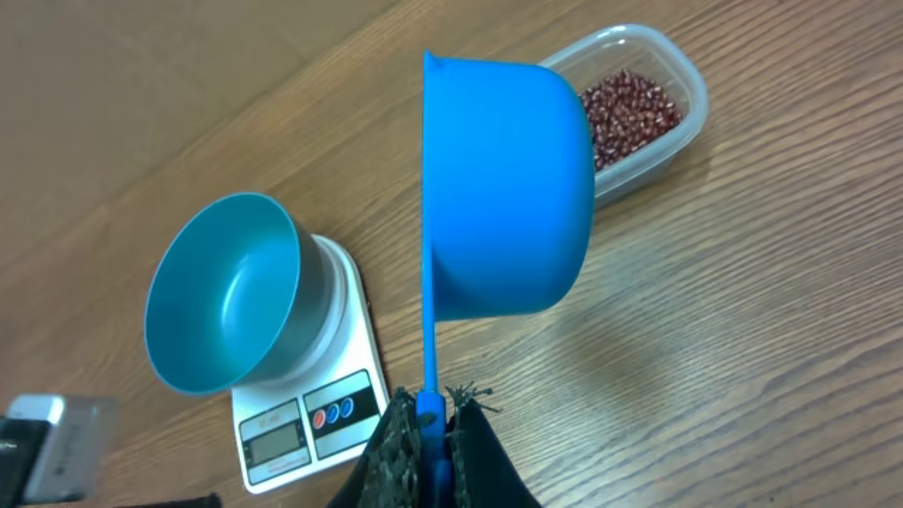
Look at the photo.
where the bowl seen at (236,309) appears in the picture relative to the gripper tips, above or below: above
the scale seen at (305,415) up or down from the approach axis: down
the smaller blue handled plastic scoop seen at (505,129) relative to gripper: 1.2cm to the right; 5.4cm up; 2.8cm forward
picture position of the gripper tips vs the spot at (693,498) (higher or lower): higher
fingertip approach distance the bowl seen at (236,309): 30.4cm
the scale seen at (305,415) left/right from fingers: 12.4cm to the left
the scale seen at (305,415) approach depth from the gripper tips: 22.7cm
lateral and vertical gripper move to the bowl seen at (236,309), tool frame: 20.6cm to the left; 16.2cm down
